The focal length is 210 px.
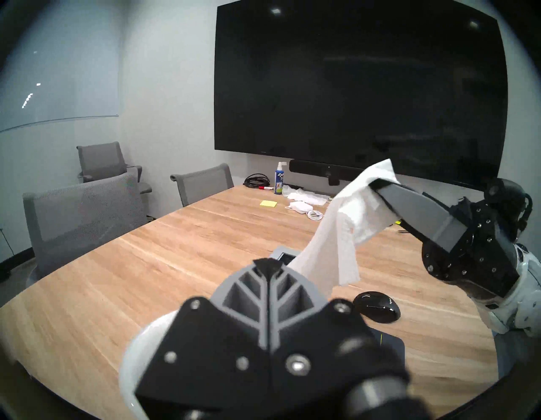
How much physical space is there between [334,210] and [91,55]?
2.68 m

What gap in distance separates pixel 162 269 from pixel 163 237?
0.603 ft

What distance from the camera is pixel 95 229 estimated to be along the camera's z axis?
71.2 centimetres

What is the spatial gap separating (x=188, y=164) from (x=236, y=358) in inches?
73.76

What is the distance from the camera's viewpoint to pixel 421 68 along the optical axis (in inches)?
30.99

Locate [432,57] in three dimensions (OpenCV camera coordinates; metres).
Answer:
(0.759, -0.702, 0.744)

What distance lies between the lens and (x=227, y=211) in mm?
928

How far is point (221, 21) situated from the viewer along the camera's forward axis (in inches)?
43.61

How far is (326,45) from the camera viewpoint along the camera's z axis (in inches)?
36.70

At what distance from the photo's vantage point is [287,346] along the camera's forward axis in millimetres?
57

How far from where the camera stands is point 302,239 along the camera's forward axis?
0.72m

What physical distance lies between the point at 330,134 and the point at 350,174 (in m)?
0.24

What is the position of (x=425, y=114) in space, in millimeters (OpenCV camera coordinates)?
(736, -445, 851)

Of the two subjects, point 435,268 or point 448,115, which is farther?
point 448,115

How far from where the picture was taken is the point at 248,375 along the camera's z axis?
0.163 feet

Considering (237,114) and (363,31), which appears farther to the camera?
(237,114)

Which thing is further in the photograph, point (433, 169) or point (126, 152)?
point (126, 152)

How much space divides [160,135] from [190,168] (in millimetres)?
442

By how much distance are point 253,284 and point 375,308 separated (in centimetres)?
42.1

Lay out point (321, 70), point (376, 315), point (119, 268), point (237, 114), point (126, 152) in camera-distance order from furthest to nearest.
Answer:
1. point (126, 152)
2. point (237, 114)
3. point (321, 70)
4. point (119, 268)
5. point (376, 315)

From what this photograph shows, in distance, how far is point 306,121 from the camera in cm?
110.7

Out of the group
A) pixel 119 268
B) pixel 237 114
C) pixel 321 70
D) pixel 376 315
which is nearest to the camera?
pixel 376 315

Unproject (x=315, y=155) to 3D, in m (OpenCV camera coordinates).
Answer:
(0.262, -0.303, 1.143)
